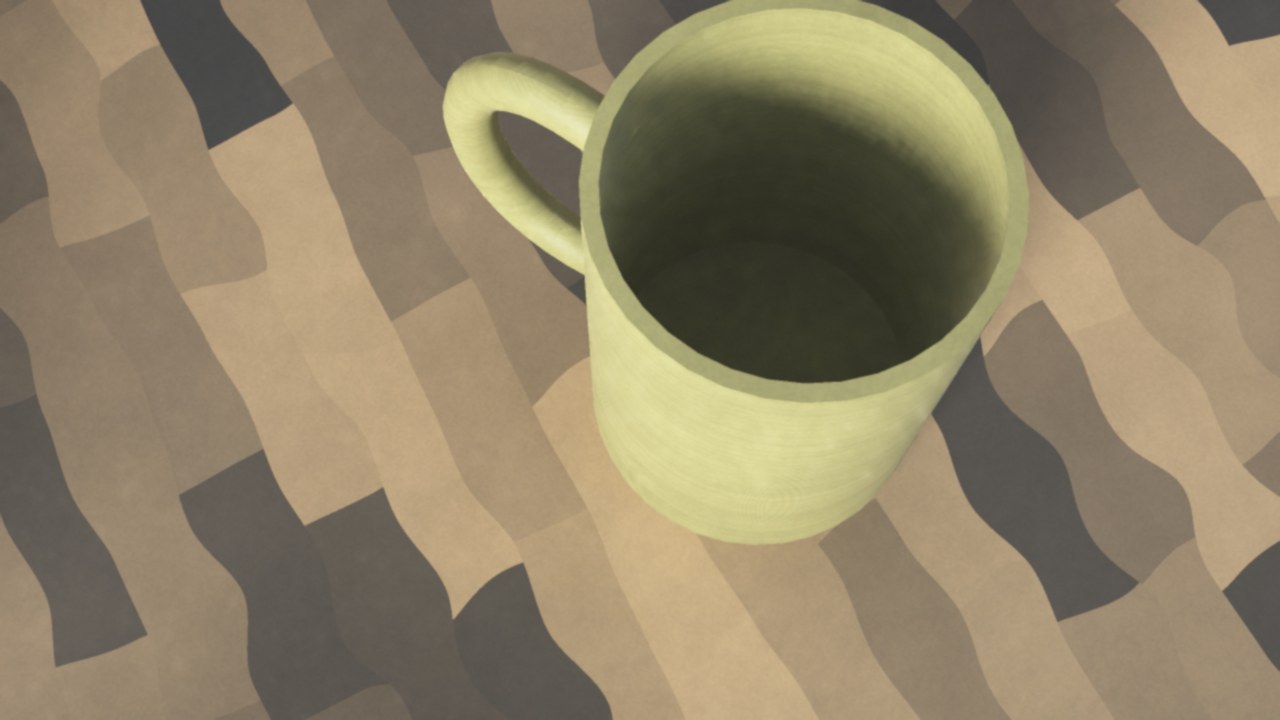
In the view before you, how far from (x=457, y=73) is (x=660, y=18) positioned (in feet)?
0.327

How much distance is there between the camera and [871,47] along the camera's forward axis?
0.846 ft

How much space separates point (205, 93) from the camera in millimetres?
357

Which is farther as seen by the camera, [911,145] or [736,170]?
[736,170]

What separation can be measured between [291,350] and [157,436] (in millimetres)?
33

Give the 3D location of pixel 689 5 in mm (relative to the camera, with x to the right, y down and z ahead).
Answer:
(11, -82, 365)

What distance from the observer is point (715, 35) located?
25.4 centimetres

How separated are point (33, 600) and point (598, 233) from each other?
0.158m

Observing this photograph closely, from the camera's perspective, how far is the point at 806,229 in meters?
0.331

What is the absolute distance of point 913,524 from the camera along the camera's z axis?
326mm

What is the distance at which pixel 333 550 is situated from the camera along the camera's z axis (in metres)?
0.324

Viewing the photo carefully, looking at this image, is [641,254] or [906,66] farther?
[641,254]

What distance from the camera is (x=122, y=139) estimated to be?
13.90 inches

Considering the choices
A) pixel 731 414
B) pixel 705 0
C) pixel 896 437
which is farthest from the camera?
pixel 705 0

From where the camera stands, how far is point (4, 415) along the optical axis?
33.2 centimetres

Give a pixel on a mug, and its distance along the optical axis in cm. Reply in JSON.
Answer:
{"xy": [766, 247], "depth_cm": 34.2}

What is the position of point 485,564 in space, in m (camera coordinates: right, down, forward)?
(-0.032, 0.042, 0.323)
